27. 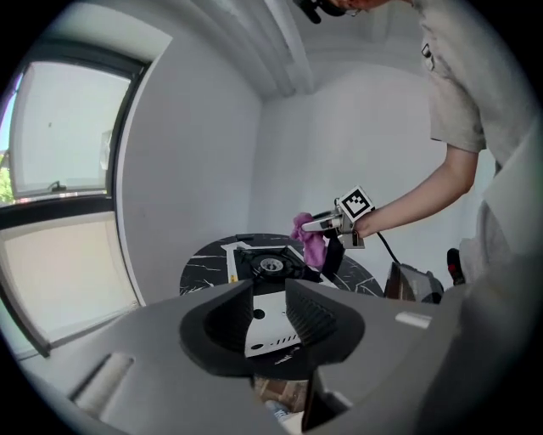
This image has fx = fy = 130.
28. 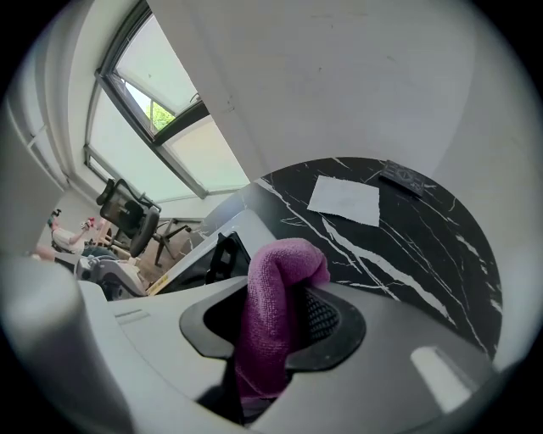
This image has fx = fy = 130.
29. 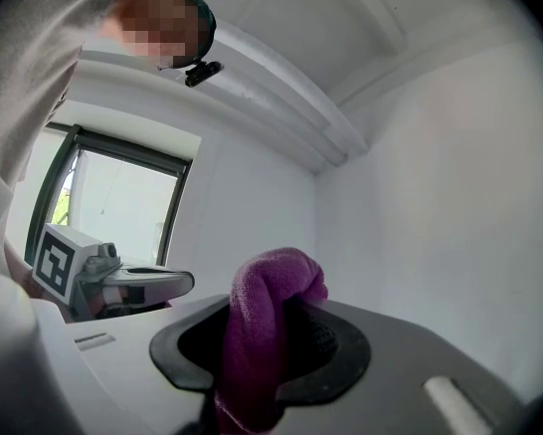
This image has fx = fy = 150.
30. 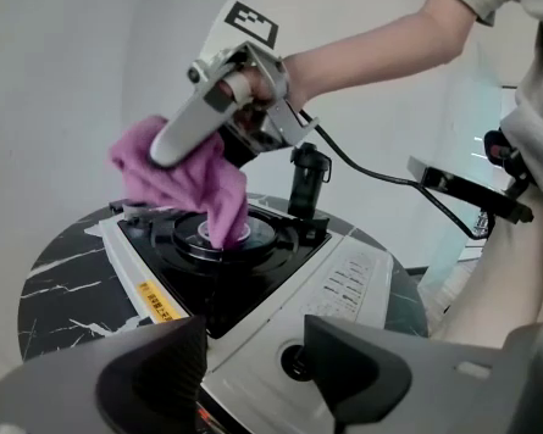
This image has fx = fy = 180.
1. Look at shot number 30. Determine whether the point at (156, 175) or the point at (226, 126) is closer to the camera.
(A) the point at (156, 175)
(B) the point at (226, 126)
A
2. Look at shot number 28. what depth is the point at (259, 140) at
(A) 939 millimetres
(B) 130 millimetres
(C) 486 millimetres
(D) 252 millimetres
C
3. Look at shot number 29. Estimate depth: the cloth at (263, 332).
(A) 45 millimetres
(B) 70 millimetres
B
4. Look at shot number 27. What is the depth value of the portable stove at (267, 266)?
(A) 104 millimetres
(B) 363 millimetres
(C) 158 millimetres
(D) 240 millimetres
B
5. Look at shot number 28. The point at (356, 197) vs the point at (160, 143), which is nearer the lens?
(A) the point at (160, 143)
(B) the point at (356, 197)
B
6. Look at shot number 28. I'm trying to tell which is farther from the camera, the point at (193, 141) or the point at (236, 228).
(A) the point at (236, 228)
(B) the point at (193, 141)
B
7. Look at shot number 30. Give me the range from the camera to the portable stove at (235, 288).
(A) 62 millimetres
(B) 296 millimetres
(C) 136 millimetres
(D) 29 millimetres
C
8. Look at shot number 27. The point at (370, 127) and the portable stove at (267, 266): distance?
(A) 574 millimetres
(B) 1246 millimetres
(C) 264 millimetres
B
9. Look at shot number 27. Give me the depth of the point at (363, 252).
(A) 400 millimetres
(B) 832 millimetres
B
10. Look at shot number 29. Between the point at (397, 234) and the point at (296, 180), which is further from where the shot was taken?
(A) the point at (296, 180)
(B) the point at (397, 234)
A
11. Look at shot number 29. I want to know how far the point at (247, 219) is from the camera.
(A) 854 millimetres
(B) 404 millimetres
A
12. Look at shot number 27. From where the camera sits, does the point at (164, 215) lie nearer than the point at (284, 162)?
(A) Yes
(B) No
A
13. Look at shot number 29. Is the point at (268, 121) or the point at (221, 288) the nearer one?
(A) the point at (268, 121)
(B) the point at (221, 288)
B
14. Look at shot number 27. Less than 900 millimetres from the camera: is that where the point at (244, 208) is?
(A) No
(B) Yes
A
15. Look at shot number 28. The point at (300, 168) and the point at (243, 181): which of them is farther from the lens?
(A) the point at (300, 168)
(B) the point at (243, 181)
B
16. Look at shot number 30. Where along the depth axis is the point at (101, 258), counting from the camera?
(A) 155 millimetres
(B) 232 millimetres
B
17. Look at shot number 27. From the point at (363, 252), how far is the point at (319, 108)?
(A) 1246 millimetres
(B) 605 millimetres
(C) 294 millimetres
A
